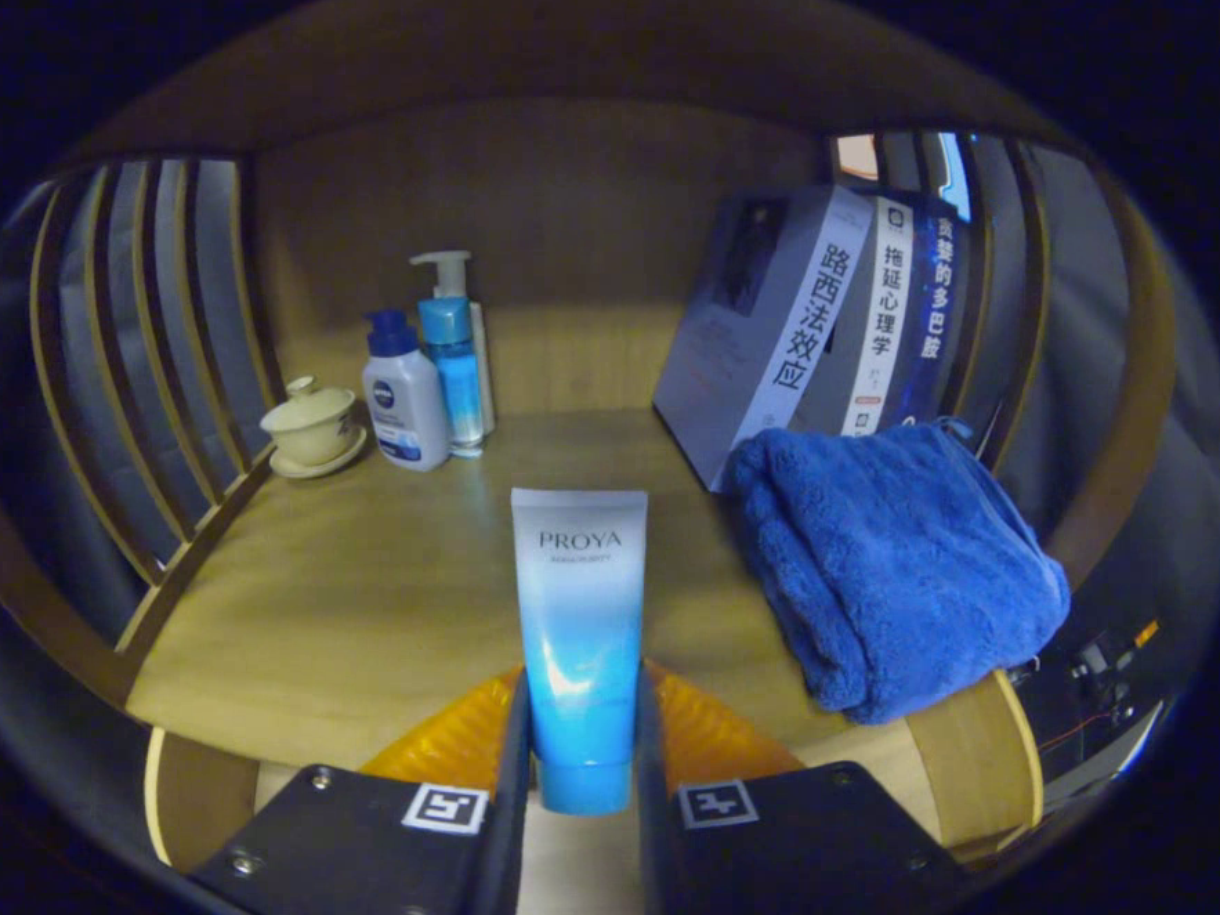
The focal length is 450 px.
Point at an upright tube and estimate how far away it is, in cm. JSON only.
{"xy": [579, 636], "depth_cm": 12.1}
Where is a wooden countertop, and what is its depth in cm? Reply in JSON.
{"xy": [343, 608], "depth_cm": 21.8}
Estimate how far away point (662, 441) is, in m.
0.378
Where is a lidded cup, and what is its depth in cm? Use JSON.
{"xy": [311, 426], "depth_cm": 29.6}
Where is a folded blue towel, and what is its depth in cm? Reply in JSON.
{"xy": [889, 567], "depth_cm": 15.6}
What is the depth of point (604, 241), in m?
0.325
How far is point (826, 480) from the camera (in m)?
0.199
